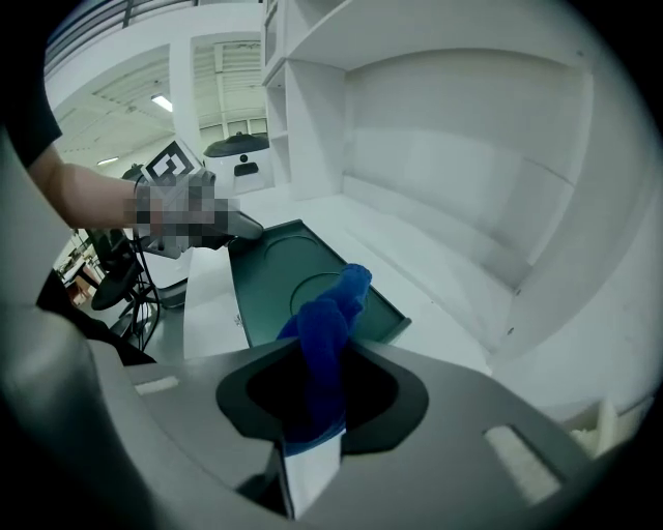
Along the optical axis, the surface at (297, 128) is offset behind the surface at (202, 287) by 6.8 in.
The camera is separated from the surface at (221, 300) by 9.1 in.
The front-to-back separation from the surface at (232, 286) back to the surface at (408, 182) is 6.3 in.
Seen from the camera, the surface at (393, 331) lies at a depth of 5.0 in.
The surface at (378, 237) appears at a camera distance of 14.5 in.
